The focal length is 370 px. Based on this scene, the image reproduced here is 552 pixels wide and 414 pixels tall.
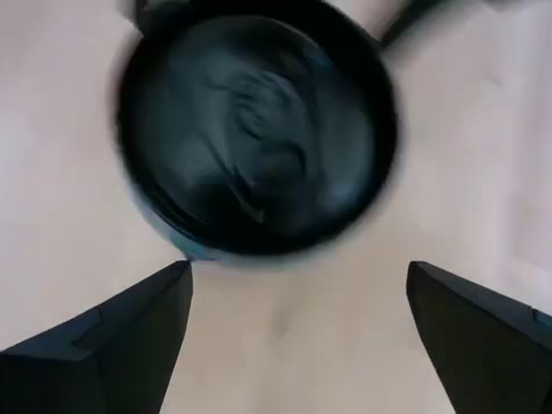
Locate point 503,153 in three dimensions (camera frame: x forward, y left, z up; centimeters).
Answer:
(27.0, -16.2, 3.8)

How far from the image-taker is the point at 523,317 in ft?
0.232

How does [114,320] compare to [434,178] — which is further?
[434,178]

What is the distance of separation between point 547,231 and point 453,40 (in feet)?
0.505

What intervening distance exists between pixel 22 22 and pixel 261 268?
0.209 m

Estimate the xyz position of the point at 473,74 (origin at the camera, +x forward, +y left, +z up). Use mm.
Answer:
(279, -146, 98)

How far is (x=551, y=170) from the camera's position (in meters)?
0.276

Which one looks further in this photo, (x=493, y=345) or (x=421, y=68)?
(x=421, y=68)

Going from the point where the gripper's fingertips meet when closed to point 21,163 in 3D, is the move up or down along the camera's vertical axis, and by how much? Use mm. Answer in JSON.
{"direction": "up", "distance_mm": 45}

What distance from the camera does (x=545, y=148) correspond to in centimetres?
27.8

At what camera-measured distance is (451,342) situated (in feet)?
0.280

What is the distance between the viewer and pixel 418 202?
248mm

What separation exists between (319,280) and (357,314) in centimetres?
3.1

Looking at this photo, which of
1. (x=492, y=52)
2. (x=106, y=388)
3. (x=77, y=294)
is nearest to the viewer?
(x=106, y=388)

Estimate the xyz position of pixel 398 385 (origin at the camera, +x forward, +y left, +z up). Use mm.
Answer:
(223, -73, -107)

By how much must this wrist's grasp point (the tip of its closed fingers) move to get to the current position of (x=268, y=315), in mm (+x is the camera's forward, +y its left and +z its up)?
(106, 11, -43)

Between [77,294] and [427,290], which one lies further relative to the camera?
[77,294]

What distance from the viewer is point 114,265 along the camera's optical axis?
0.668ft

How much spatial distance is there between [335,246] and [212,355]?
0.316 ft

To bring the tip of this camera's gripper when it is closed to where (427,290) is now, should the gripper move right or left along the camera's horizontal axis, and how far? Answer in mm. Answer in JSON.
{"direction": "right", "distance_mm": 32}

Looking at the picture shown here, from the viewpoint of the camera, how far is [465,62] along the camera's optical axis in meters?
0.280

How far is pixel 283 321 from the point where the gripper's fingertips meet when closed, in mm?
116

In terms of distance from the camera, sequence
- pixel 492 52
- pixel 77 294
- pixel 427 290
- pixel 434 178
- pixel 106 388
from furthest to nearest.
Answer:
pixel 492 52 > pixel 434 178 > pixel 77 294 > pixel 427 290 > pixel 106 388

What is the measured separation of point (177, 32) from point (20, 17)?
16.1 centimetres

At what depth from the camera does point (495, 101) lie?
27.8cm

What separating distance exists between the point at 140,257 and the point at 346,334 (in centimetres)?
12.9

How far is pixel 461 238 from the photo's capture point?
0.250 meters
